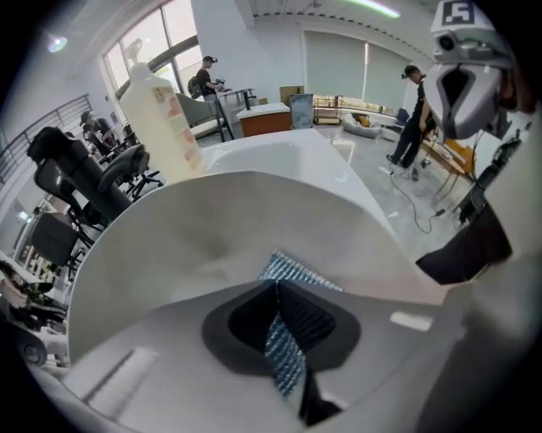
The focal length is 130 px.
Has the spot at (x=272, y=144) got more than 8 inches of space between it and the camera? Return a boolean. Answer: True
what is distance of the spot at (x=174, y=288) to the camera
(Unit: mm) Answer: 121 millimeters.
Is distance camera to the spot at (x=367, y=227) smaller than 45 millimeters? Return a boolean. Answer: False
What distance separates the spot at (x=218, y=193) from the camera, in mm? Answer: 136 millimeters.
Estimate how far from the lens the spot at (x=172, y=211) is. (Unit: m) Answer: 0.123 meters.
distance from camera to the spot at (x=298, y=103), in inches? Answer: 93.7 inches.
